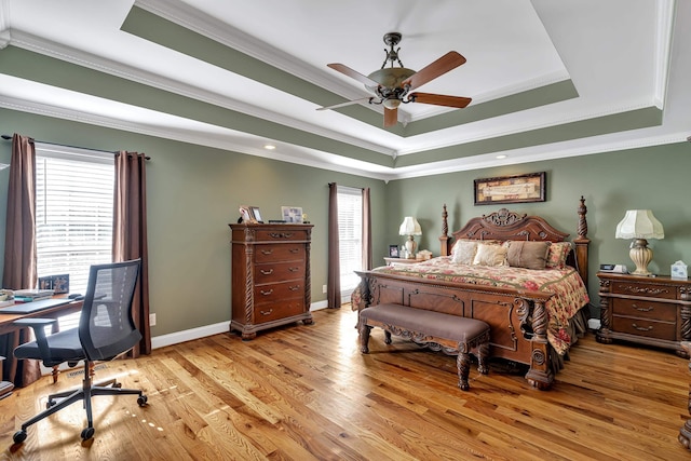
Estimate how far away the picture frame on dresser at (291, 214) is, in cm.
472.3
